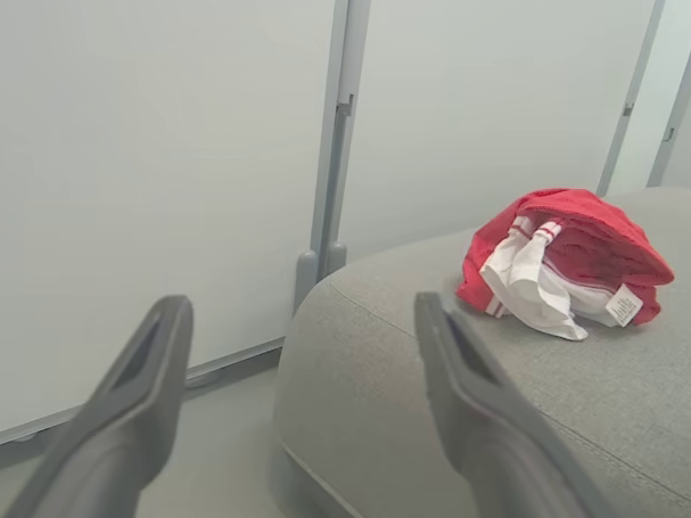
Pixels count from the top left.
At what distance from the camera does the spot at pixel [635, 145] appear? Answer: It's roughly 61.9 inches from the lens.
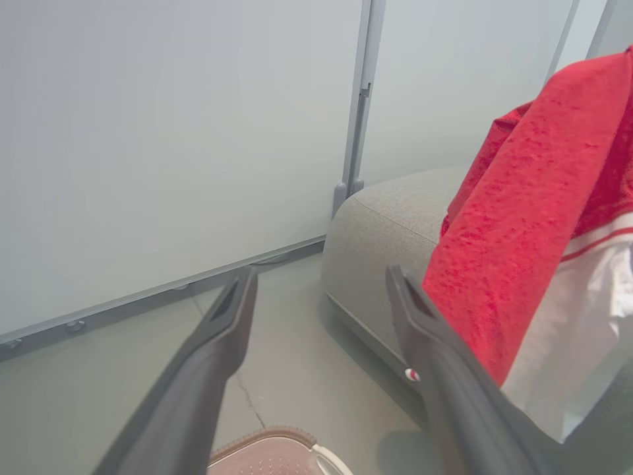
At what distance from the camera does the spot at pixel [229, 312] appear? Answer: It's roughly 3.3 inches from the lens.
